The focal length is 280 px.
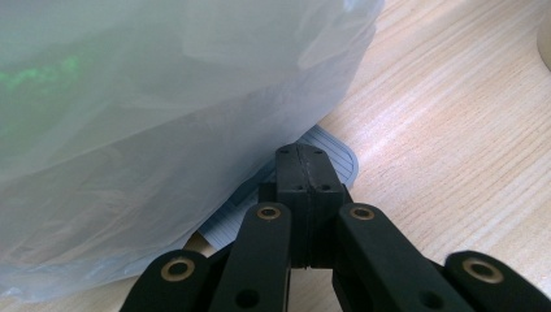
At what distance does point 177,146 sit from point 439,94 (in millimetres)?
141

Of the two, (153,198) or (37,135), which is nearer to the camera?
(37,135)

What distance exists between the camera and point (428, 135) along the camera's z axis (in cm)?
13.3

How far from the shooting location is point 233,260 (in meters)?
0.06

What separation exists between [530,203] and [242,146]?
11.2 cm

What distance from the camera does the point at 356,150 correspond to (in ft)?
0.44

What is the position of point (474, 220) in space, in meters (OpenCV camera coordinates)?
(0.077, 0.025, 0.106)

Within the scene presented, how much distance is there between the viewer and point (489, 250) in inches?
3.91

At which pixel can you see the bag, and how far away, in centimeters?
[163,116], 5.4 centimeters

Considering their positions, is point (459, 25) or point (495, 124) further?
point (459, 25)

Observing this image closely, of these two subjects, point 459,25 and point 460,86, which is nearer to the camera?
point 460,86

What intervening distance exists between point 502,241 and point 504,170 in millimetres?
32

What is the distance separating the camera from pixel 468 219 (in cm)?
10.7

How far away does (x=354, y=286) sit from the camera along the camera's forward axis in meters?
0.07

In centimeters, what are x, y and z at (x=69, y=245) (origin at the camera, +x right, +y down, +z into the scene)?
(-4.9, 2.2, 6.7)

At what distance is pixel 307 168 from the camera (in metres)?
0.09

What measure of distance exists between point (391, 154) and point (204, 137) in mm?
94

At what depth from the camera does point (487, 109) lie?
13.6cm
